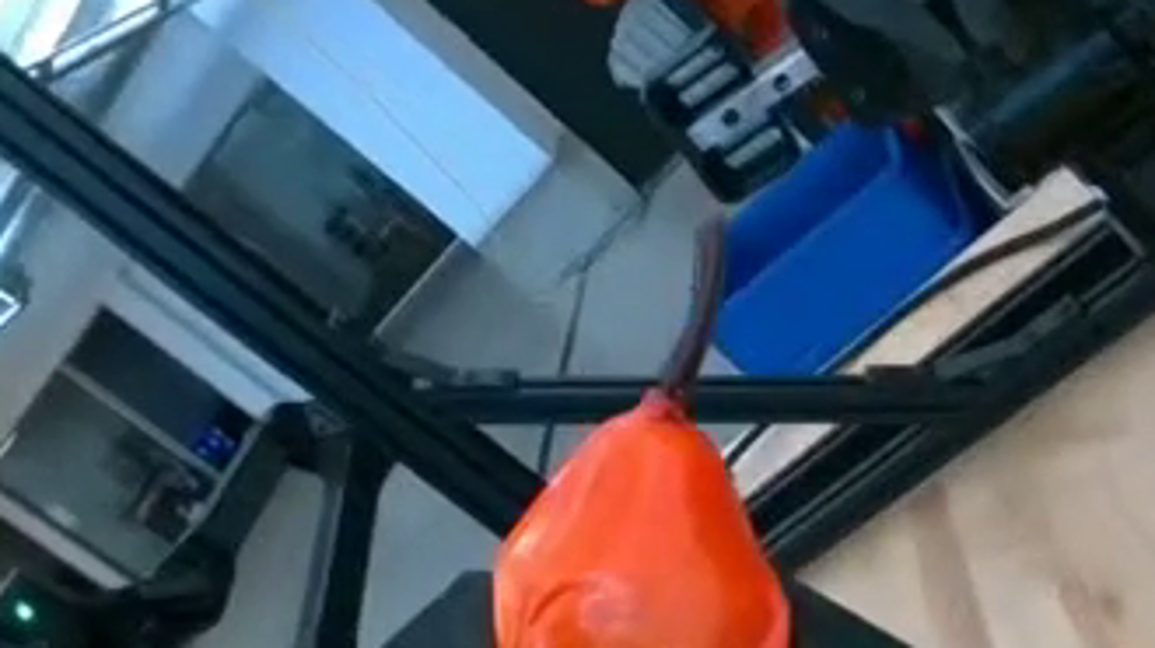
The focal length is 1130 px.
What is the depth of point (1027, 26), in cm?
33.7
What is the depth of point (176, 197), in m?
0.614
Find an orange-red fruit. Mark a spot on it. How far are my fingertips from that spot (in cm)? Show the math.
Where the fingertips would meet: pixel (616, 613), depth ≈ 10.9 cm
Orange-red fruit: pixel (649, 628), depth ≈ 8.7 cm
Ahead = object depth − fingertip depth = 8.7 − 10.9 = -2.2 cm
Right of the fingertips ≈ 0.0 cm
Down from the fingertips ≈ -0.2 cm
Distance = √(ahead² + right² + down²) = √((-2.2)² + 0.0² + (-0.2)²) = 2.2 cm
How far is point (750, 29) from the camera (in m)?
2.635
